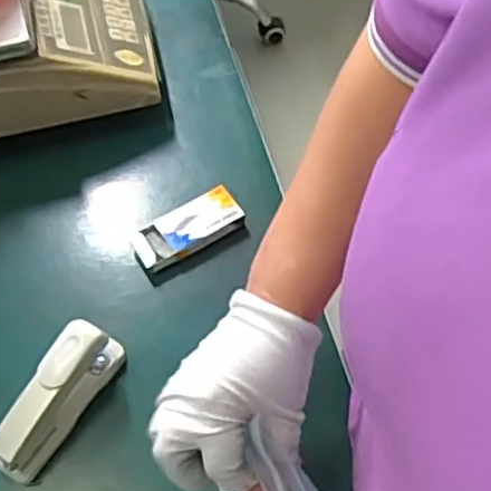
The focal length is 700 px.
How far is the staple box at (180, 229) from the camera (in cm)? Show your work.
Opposite edges: (136, 258), (237, 202)
Real size ≈ 9.7 cm
Apparent size = √((237 − 136)² + (258 − 202)²) = 115 px
Depth = focal length × real size / apparent size = 700 × 9.7 / 115 = 59.0 cm
